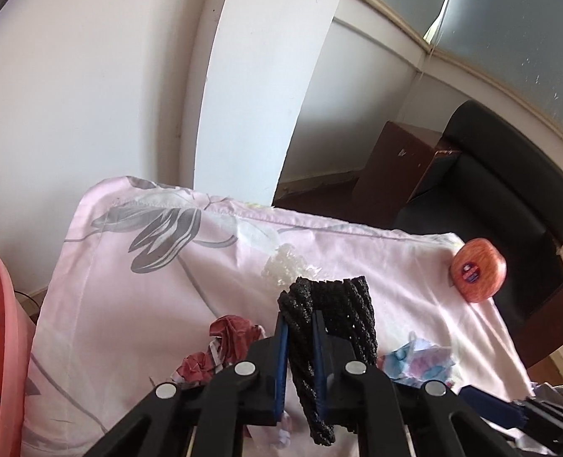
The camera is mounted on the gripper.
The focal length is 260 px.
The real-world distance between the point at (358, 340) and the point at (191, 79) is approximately 560 mm.
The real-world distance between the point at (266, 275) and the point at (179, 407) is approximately 134 mm.
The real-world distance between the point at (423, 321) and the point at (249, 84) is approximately 520 mm.
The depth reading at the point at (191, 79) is 460 mm.
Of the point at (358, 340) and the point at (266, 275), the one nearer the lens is the point at (358, 340).
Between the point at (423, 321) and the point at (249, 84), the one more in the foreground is the point at (423, 321).
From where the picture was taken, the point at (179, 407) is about 59 mm away.
